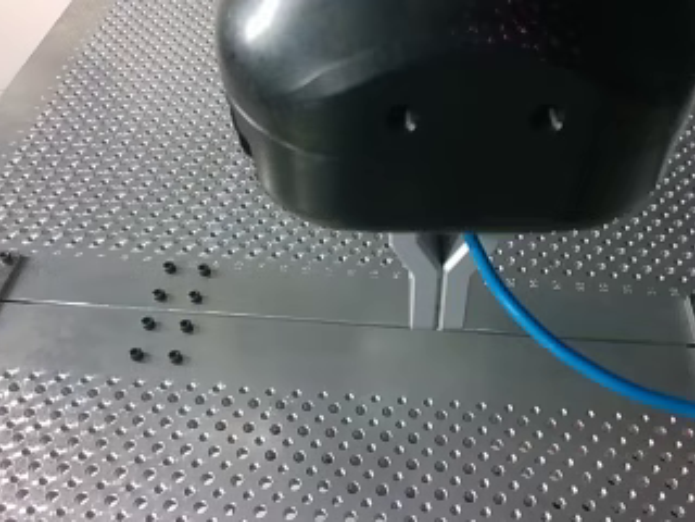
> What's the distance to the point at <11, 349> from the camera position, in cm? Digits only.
53.3
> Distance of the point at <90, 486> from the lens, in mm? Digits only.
455
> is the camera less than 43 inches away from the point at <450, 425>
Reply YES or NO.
YES
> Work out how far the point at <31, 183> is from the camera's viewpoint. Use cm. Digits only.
66.5
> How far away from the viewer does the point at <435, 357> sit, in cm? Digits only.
51.6
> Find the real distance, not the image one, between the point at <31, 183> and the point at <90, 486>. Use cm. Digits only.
33.5
